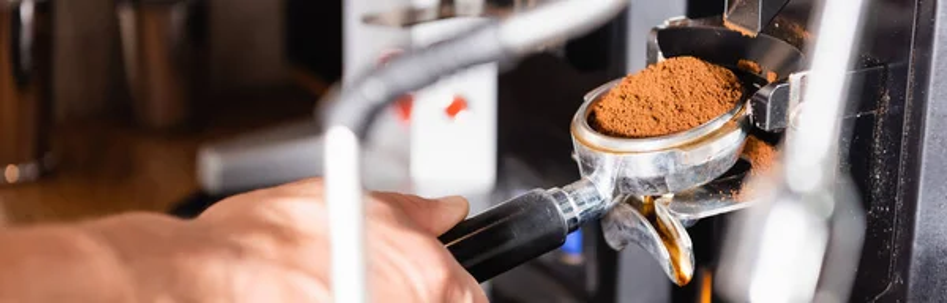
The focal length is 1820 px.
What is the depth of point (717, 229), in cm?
81.4
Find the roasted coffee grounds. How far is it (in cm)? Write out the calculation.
Position in the image: (666, 98)
Opposite edges: (589, 119), (739, 81)
Apparent span = √((739 - 589)² + (119 - 81)²) = 155 px
Actual span ≈ 6.0 cm
Depth = focal length × actual span / apparent span = 1820 × 6.0 / 155 = 70.5 cm
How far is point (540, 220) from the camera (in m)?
0.695
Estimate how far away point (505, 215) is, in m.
0.693
